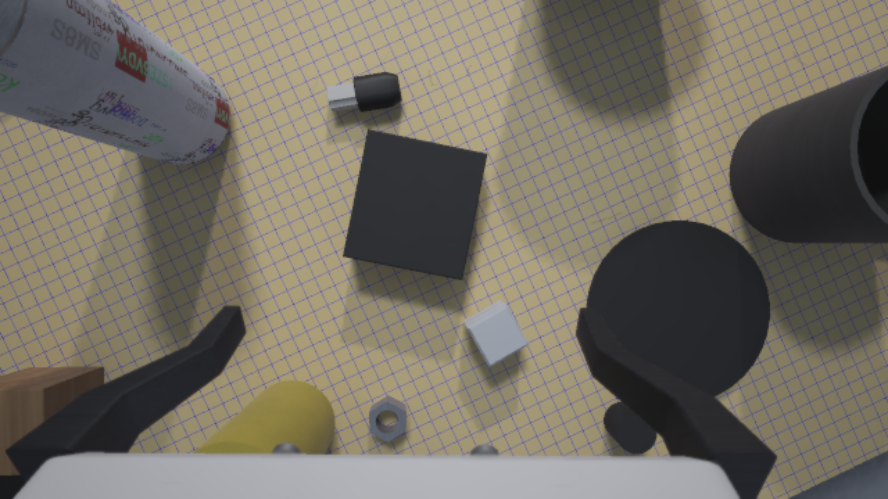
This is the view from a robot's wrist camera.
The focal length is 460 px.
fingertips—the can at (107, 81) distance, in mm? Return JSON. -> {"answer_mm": 135}
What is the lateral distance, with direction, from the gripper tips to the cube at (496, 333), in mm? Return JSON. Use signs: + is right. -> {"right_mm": 36}
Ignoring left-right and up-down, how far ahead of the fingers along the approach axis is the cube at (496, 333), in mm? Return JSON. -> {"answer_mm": 79}
